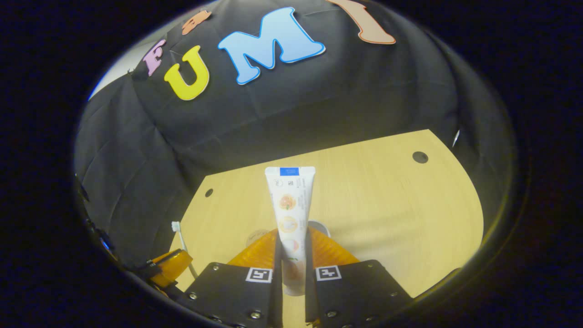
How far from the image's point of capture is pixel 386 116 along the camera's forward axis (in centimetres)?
41.7

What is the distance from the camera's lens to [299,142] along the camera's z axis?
1.840 feet

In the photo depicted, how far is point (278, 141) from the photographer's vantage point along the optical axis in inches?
22.77

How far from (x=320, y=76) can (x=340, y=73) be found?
0.064 meters

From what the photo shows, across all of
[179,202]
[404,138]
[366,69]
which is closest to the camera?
[366,69]

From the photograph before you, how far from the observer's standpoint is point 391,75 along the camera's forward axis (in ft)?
1.005

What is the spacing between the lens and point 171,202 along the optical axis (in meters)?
0.772

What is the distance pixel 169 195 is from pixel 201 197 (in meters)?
0.466

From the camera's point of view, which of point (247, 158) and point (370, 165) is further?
point (247, 158)

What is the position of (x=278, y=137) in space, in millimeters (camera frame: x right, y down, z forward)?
(-56, -136, 565)

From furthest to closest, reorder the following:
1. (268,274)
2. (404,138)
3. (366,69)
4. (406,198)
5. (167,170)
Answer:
(167,170)
(404,138)
(366,69)
(406,198)
(268,274)

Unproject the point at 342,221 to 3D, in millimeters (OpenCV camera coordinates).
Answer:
(114, 138, 300)

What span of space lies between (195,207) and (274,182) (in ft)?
2.126

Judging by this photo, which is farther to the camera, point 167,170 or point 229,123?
point 167,170

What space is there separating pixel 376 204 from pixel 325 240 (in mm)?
250

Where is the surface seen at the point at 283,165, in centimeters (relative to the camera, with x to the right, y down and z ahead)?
(-3.5, -1.2, 55.8)

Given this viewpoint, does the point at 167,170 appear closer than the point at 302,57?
No

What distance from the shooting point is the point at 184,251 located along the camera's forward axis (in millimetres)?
155

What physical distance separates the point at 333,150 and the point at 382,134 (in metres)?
0.212

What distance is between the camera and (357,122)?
1.499ft

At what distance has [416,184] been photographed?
274 millimetres

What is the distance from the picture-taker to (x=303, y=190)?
111 mm

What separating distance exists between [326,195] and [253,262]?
31.9 centimetres
